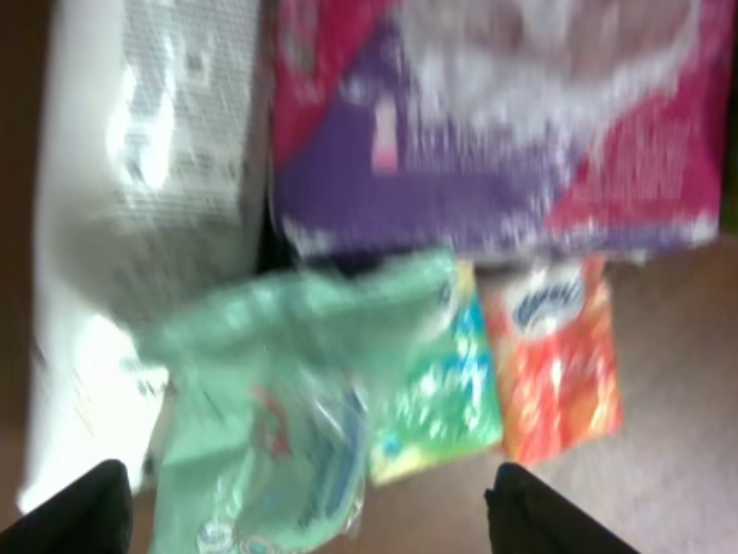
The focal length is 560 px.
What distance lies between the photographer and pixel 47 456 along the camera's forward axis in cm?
14.6

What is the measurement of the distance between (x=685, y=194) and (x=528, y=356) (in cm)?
7.4

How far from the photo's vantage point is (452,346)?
194 millimetres

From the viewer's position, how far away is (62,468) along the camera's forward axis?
149mm

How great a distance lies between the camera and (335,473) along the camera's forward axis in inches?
6.39

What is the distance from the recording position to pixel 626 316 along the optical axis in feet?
0.85

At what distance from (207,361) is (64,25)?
0.09 meters

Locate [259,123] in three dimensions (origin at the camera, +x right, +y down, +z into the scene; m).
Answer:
(-0.030, -0.042, 0.150)

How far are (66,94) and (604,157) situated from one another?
5.58 inches

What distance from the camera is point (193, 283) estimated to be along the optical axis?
0.15 meters

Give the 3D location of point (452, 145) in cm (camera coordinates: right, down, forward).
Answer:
(2.0, -3.3, 14.5)

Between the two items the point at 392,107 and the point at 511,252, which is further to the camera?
the point at 511,252

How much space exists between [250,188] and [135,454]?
0.09 metres

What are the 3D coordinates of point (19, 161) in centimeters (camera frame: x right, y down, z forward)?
(-10.9, -3.6, 16.3)

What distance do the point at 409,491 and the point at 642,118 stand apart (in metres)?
0.16

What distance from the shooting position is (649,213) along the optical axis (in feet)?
0.56

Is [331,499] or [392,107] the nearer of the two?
[392,107]

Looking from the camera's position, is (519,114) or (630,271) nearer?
(519,114)

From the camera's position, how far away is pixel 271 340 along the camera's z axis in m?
0.14

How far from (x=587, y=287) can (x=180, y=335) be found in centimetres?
15.3

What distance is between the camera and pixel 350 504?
0.17 meters

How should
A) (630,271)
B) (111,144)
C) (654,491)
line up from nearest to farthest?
(111,144) < (630,271) < (654,491)

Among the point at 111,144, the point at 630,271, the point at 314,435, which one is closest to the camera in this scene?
the point at 111,144
